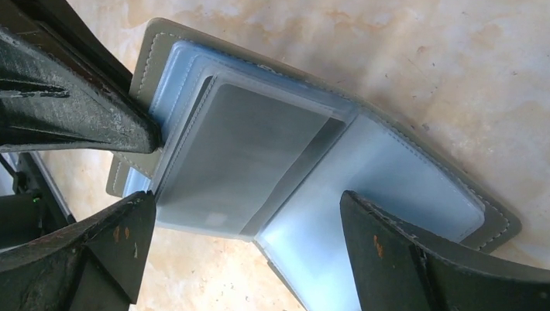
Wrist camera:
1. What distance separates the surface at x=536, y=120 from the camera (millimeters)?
~121 millimeters
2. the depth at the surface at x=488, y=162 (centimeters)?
~13.0 centimeters
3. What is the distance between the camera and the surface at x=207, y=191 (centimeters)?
~14.3 centimeters
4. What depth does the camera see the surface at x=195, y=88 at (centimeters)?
~11.3 centimeters
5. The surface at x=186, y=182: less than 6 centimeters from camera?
No
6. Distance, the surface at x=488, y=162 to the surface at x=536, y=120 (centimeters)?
~2.1 centimeters
